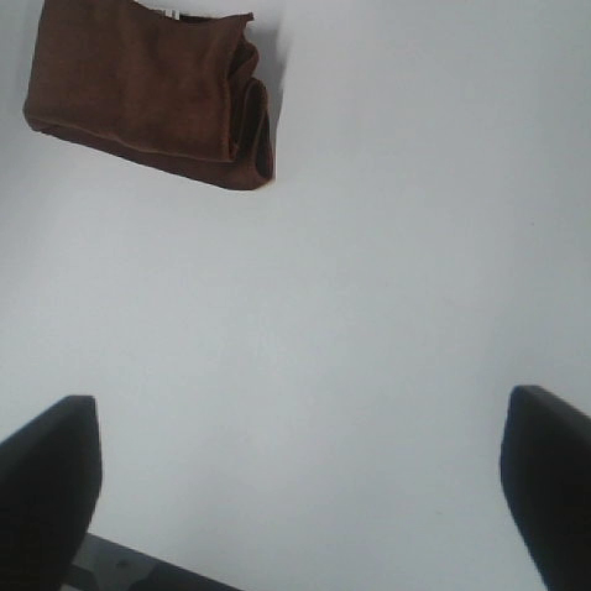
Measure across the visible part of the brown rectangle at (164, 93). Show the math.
Real size ≈ 16.4 cm
Opposite edges: (30, 78), (267, 105)
Size in pixels = √((267 - 30)² + (105 - 78)²) = 239 px
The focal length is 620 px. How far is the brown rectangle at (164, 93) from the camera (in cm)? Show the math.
Depth = focal length · real size / size in pixels = 620 · 16.4 / 239 = 42.5 cm
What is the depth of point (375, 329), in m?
0.404
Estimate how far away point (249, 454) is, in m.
0.421
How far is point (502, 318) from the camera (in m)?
0.386
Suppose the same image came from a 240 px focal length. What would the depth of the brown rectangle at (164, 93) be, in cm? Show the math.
Depth = focal length · real size / size in pixels = 240 · 16.4 / 239 = 16.5 cm
